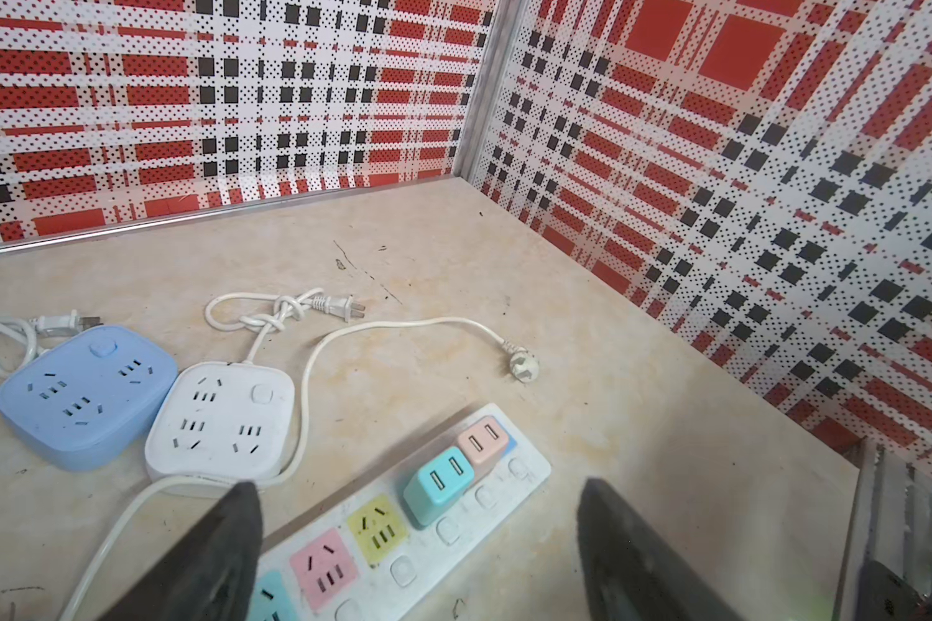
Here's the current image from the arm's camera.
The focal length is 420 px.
**Question:** Between the power strip at pixel (521, 473) and the pink charger at pixel (485, 444), what's the distance, in inches?
**Answer:** 2.6 inches

**Question:** Between the teal charger at pixel (437, 492) and the yellow socket at pixel (375, 528), what's the distance, in inches?
**Answer:** 2.2 inches

**Question:** The yellow socket less wide than 3 inches? Write 1 for yes and 0 for no.
**Answer:** 1

**Question:** camera to the yellow socket distance pls
Answer in inches.
**Answer:** 11.7 inches

